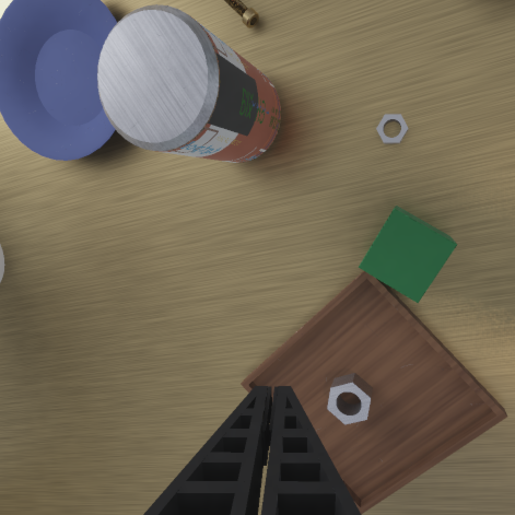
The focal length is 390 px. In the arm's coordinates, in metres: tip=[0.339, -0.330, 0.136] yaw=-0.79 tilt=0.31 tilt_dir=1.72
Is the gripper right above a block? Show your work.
Block: at (408, 254)
Going straight down, the gripper lands at: (355, 273)
Error right in the image ~ 0.039 m
Error up in the image ~ 0.025 m
Image right, in the arm's axes = (cos(yaw), sin(yaw)) = (cos(-0.79), sin(-0.79)) = (0.704, -0.710)
Image up, in the arm's axes = (-sin(yaw), cos(yaw)) = (0.710, 0.704)
Move = error right * image right + error up * image up = 0.039 * (0.704, -0.710) + 0.025 * (0.710, 0.704) = (0.045, -0.010) m
Target = tip + move = (0.339, -0.330) + (0.045, -0.010) = (0.384, -0.340) m
Length of the move = sqrt(0.045**2 + (-0.010)**2) = 0.046 m
Lined up (within 0.02 m)? 0.046 >= 0.02, so no
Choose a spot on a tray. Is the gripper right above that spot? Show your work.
Tray: at (404, 383)
Going straight down, the gripper lands at: (355, 273)
Error right in the image ~ 0.041 m
Error up in the image ~ -0.086 m
Image right, in the arm's axes = (cos(yaw), sin(yaw)) = (cos(-0.79), sin(-0.79)) = (0.704, -0.710)
Image up, in the arm's axes = (-sin(yaw), cos(yaw)) = (0.710, 0.704)
Move = error right * image right + error up * image up = 0.041 * (0.704, -0.710) + (-0.086) * (0.710, 0.704) = (-0.032, -0.090) m
Target = tip + move = (0.339, -0.330) + (-0.032, -0.090) = (0.307, -0.420) m
Length of the move = sqrt((-0.032)**2 + (-0.090)**2) = 0.096 m
Lined up (within 0.02 m)? 0.096 >= 0.02, so no
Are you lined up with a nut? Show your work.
Nut: at (347, 408)
Going straight down, the gripper lands at: (355, 273)
Error right in the image ~ -0.002 m
Error up in the image ~ -0.110 m
Image right, in the arm's axes = (cos(yaw), sin(yaw)) = (cos(-0.79), sin(-0.79)) = (0.704, -0.710)
Image up, in the arm's axes = (-sin(yaw), cos(yaw)) = (0.710, 0.704)
Move = error right * image right + error up * image up = -0.002 * (0.704, -0.710) + (-0.110) * (0.710, 0.704) = (-0.080, -0.076) m
Target = tip + move = (0.339, -0.330) + (-0.080, -0.076) = (0.259, -0.406) m
Length of the move = sqrt((-0.080)**2 + (-0.076)**2) = 0.110 m
Lined up (within 0.02 m)? 0.110 >= 0.02, so no
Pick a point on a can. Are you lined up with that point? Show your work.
Can: at (184, 89)
Going straight down, the gripper lands at: (355, 273)
Error right in the image ~ -0.079 m
Error up in the image ~ 0.115 m
Image right, in the arm's axes = (cos(yaw), sin(yaw)) = (cos(-0.79), sin(-0.79)) = (0.704, -0.710)
Image up, in the arm's axes = (-sin(yaw), cos(yaw)) = (0.710, 0.704)
Move = error right * image right + error up * image up = -0.079 * (0.704, -0.710) + 0.115 * (0.710, 0.704) = (0.026, 0.137) m
Target = tip + move = (0.339, -0.330) + (0.026, 0.137) = (0.365, -0.193) m
Length of the move = sqrt(0.026**2 + 0.137**2) = 0.139 m
Lined up (within 0.02 m)? 0.139 >= 0.02, so no
